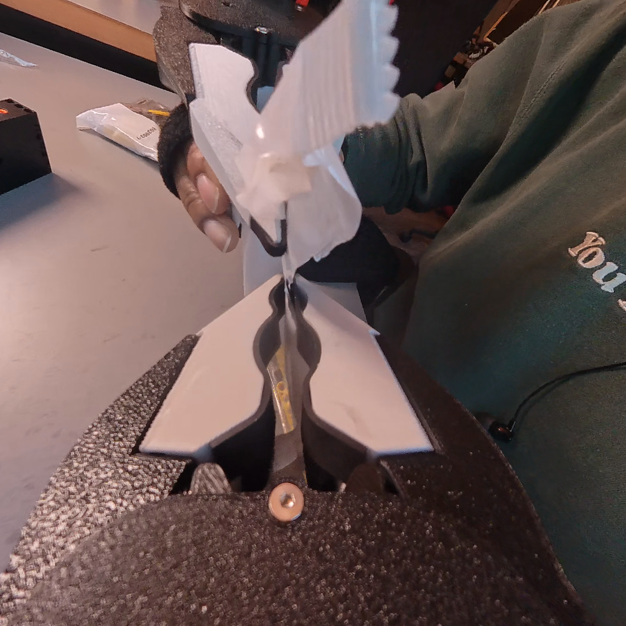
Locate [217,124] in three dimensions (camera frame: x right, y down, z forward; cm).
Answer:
(-3.3, -6.4, 10.0)

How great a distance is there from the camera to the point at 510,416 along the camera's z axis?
0.703 ft

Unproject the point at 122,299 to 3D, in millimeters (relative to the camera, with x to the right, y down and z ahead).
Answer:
(-157, -11, 238)

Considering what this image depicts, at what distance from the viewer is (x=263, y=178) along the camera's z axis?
0.085 m

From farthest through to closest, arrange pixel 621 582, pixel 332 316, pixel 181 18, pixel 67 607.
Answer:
pixel 621 582
pixel 181 18
pixel 332 316
pixel 67 607

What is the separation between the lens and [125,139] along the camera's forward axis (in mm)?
328

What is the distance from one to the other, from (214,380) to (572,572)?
9.25 inches

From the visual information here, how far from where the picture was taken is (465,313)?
25.0 cm

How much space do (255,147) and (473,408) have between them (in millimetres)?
229

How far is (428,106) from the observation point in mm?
362

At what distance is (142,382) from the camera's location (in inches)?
3.05

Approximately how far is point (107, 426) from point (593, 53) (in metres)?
0.369

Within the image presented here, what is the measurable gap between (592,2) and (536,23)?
0.037 meters

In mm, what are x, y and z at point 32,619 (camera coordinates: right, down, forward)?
(-38, 41, 38)

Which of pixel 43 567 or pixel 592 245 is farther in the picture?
pixel 592 245

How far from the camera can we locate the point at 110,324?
22.2cm

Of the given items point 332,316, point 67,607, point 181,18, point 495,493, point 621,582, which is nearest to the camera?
point 67,607

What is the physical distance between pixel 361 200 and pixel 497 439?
0.937 ft

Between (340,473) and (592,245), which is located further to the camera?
(592,245)

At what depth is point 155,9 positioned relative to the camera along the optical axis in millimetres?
481

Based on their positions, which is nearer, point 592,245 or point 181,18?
point 181,18

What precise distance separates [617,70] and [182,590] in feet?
1.200

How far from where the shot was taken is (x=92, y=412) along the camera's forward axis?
18.6 centimetres
